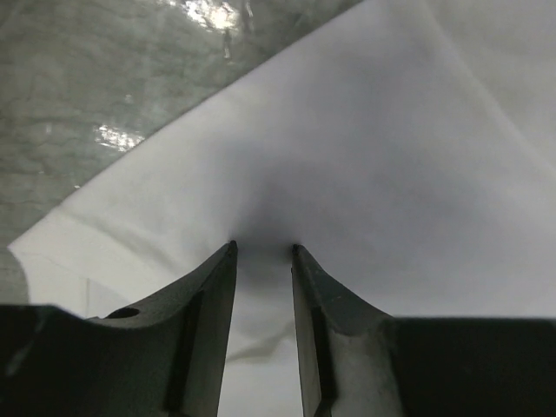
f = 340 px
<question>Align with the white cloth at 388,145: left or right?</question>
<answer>Pretty sure it's right.</answer>
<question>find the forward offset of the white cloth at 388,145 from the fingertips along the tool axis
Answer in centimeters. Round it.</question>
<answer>2 cm or so.</answer>
